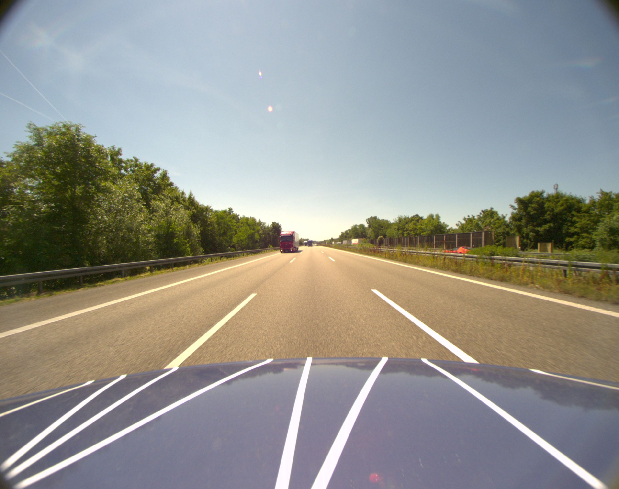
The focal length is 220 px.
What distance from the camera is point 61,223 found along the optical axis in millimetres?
10608

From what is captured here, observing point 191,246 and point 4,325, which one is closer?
point 4,325

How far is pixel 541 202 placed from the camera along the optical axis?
101ft

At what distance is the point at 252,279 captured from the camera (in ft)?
35.2

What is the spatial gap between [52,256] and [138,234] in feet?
17.6

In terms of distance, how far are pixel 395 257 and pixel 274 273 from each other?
11818mm

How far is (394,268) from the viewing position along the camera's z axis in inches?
541

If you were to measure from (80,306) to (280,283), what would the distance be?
20.4 feet

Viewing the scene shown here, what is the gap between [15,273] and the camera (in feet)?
28.4

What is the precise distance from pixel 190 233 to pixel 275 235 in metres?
52.6

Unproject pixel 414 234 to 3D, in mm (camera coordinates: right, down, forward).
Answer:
(30396, -2760, 64788)

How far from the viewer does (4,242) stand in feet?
28.6

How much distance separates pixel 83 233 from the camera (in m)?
11.8

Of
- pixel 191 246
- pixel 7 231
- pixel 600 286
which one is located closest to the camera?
pixel 600 286

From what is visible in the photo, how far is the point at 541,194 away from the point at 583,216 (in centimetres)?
594

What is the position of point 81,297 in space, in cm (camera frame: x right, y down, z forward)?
(-780, 182, 759)

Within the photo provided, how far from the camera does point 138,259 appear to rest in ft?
48.1

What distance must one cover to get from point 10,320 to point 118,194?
11.2 metres

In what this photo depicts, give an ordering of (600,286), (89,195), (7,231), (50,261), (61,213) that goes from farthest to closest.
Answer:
(89,195), (61,213), (50,261), (7,231), (600,286)

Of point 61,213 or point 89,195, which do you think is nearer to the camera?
point 61,213

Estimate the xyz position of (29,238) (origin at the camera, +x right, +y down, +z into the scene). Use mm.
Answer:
(-11681, -218, 9277)

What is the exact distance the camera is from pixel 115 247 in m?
13.3

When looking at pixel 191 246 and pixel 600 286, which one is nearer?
pixel 600 286
